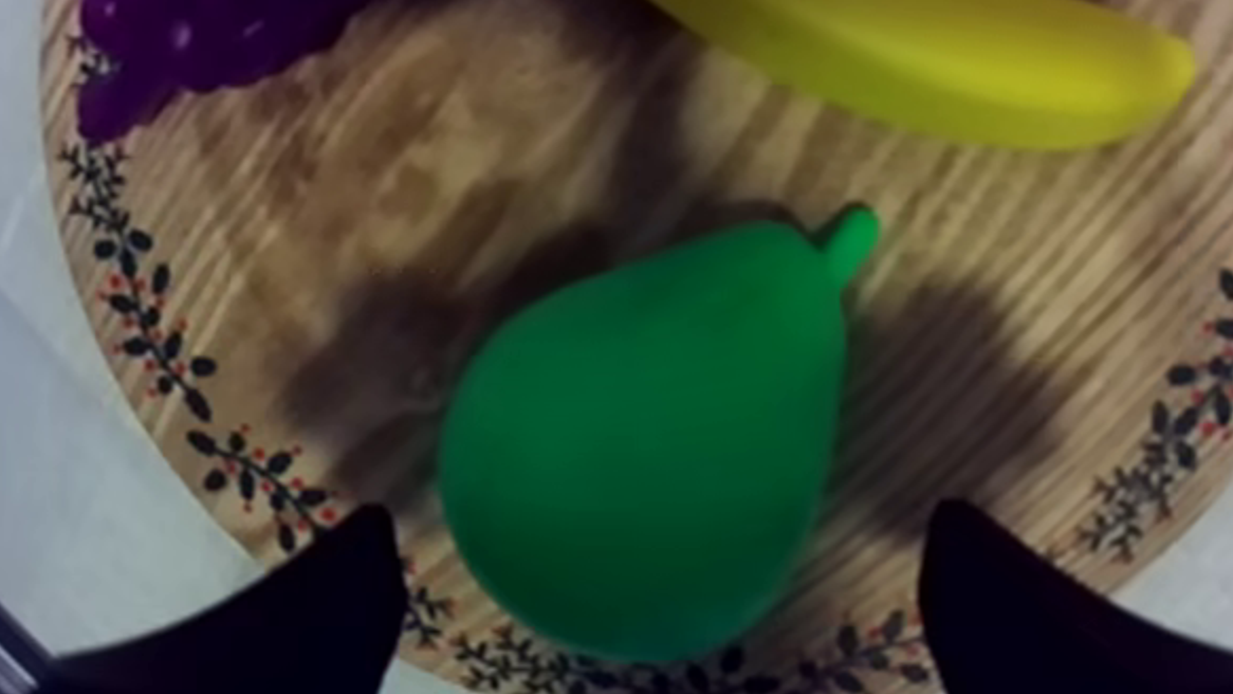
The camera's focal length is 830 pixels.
**Question:** Horizontally in the photo, is the path from the wooden board at pixel x=383, y=180 to the green pear to the right or to the left?
Options: right | left
**Answer:** right

**Question:** If the robot picked up the wooden board at pixel x=383, y=180, which horizontal direction would it need to carry it to reach the banana?
Options: right | left
**Answer:** right

**Question:** For grasp planning: is the width of the green pear more than 2 centimeters?
Options: No | Yes
**Answer:** Yes

